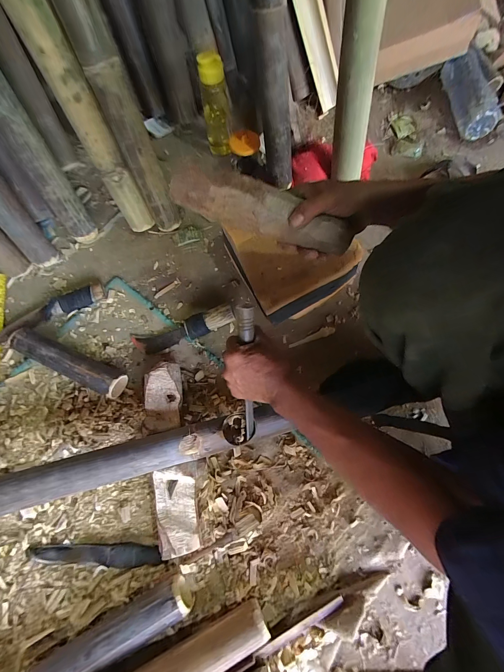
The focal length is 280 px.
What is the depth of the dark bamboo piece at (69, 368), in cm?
60.9
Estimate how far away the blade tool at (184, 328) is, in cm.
63.7
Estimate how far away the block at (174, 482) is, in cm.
54.0
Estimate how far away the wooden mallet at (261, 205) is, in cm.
38.1
